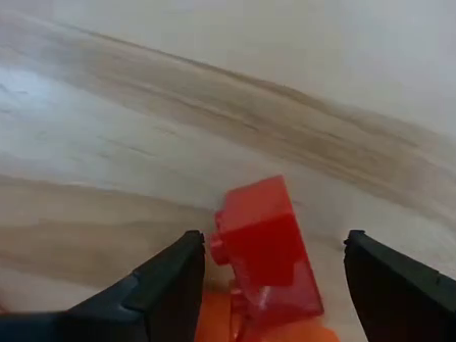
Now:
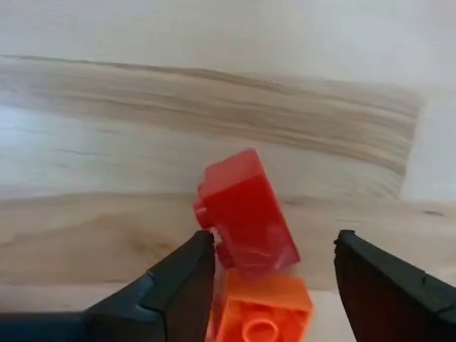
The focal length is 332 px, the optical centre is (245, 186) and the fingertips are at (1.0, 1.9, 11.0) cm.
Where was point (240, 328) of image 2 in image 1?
out of view
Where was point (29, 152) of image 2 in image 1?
[71, 134]
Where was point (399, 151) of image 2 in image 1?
out of view
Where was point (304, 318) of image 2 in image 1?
out of view
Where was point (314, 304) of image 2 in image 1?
out of view
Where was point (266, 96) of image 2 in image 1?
[334, 124]
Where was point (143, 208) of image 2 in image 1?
[177, 220]
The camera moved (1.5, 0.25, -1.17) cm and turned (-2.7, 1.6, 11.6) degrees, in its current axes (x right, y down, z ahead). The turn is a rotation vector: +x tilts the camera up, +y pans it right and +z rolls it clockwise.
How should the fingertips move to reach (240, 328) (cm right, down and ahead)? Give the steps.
Same point in image 1: out of view, so can't triangulate
Depth ≈ 11.9 cm
Right of the camera = (x - centre x) * depth / focal length = (240 - 245) * 11.9 / 332 = -0.2 cm
Down from the camera = (y - centre y) * depth / focal length = (328 - 186) * 11.9 / 332 = 5.1 cm
From the fingertips = (right, down, depth) - fingertips = (-0.2, 5.1, 11.9) - (1.0, 1.9, 11.0) = (-1.2, 3.2, 0.9) cm
Would the fingertips close on that exact spot? no
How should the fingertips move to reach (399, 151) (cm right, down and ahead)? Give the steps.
Same point in image 1: out of view, so can't triangulate
Depth ≈ 12.5 cm
Right of the camera = (x - centre x) * depth / focal length = (399 - 245) * 12.5 / 332 = 5.8 cm
Down from the camera = (y - centre y) * depth / focal length = (151 - 186) * 12.5 / 332 = -1.3 cm
From the fingertips = (right, down, depth) - fingertips = (5.8, -1.3, 12.5) - (1.0, 1.9, 11.0) = (4.8, -3.2, 1.5) cm
Would the fingertips close on that exact spot? no
